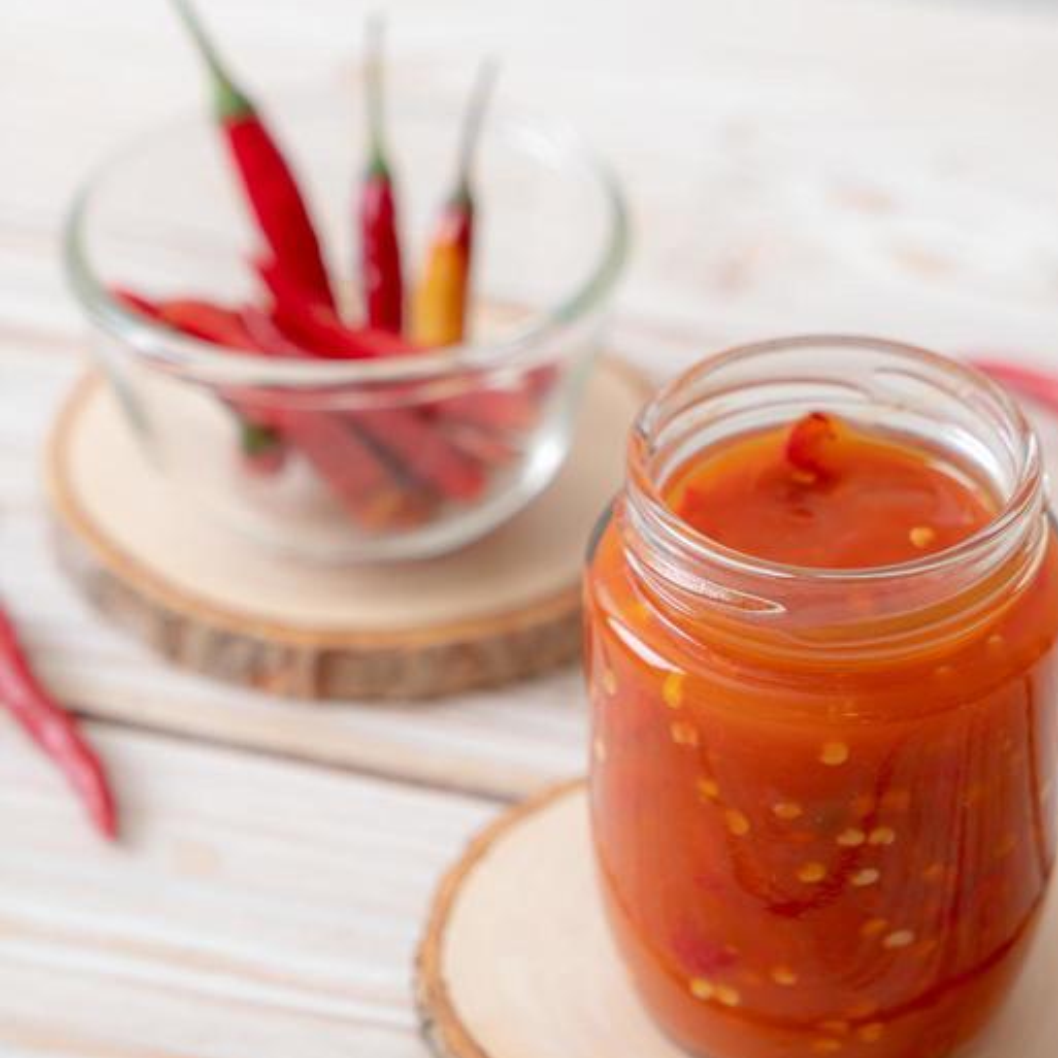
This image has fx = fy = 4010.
the jar rim at [830, 576] camera depth - 560 millimetres.
closer one (the point at [842, 964], the red chili pepper at [252, 149]) - The point at [842, 964].
the glass jar at [828, 733] distance from viewpoint - 566 millimetres.
